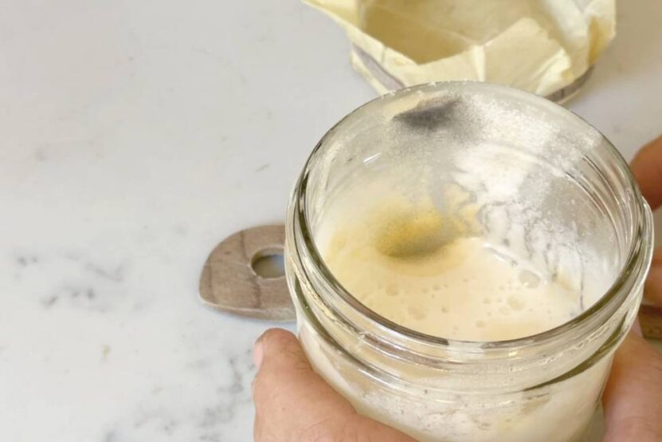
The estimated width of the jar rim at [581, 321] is 8.7 cm.
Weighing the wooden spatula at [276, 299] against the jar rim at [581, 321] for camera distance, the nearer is the jar rim.
